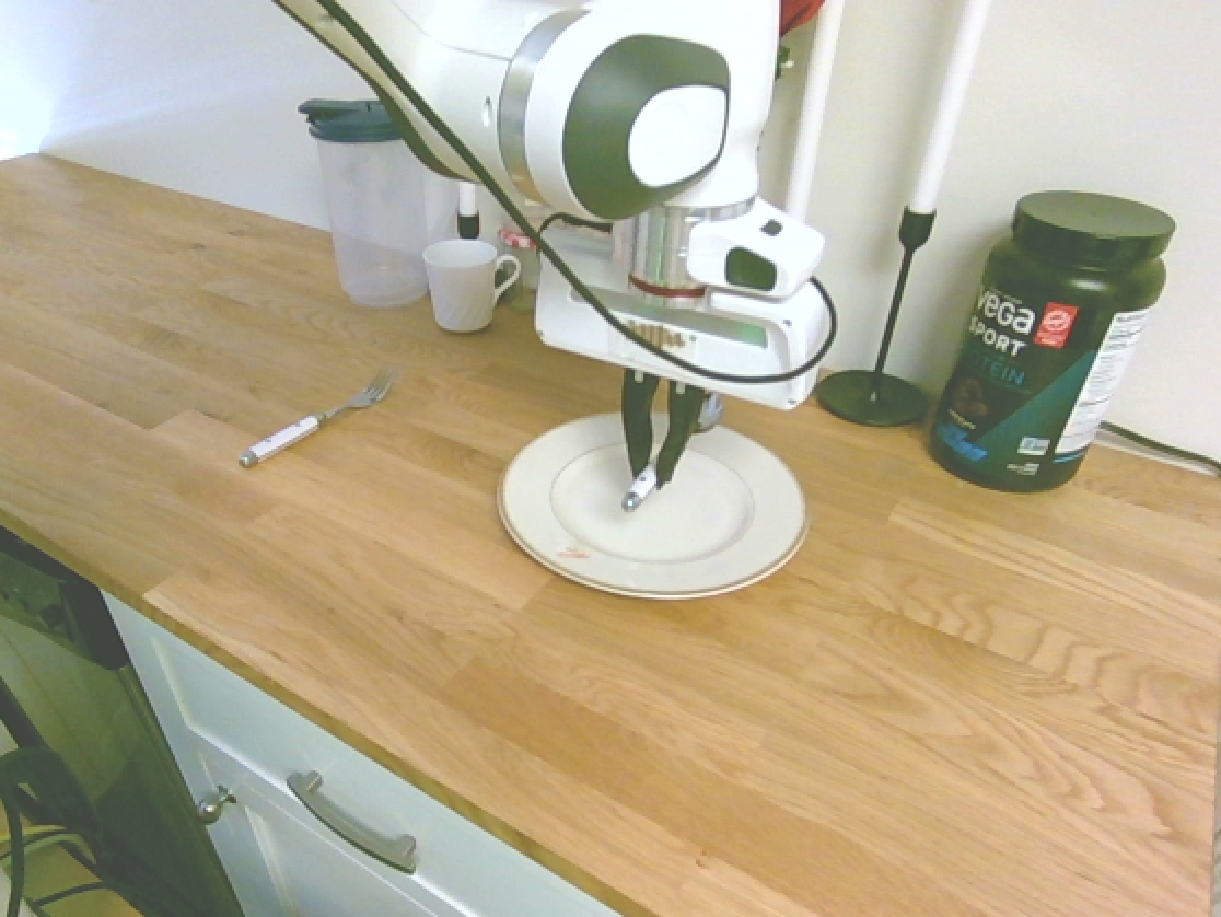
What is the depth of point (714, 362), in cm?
56.1
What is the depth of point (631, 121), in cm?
39.8
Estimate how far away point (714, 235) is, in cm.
49.9
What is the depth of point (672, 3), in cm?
41.3
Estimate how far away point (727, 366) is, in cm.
55.8
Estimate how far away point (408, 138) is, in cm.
49.1
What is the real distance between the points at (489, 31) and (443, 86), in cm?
3.5
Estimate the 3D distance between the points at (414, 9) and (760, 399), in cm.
29.8
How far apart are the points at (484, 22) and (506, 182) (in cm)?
7.7
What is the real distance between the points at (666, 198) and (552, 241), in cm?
17.2
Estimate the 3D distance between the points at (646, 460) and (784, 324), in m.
0.164
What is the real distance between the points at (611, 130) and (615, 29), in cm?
4.7
